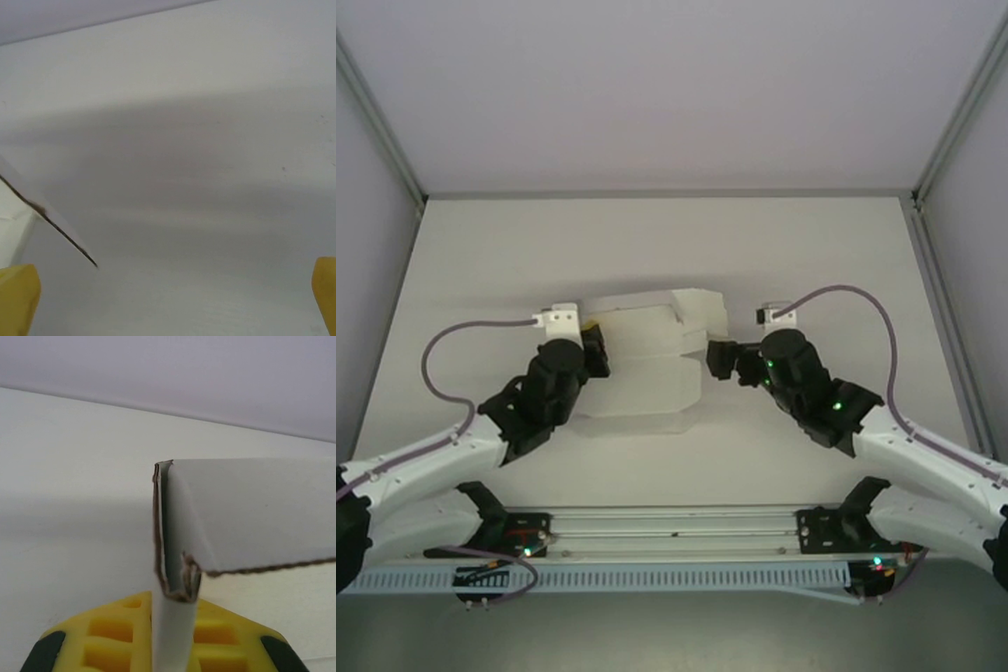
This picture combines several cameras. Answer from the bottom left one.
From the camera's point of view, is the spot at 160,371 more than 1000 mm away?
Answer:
no
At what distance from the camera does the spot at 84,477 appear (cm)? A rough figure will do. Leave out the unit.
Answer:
36
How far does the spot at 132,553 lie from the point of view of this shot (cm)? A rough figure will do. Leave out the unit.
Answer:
30
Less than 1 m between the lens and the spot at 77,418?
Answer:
yes
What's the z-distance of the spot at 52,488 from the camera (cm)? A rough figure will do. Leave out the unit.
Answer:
33
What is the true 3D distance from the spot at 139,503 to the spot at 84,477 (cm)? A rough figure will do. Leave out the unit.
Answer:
8
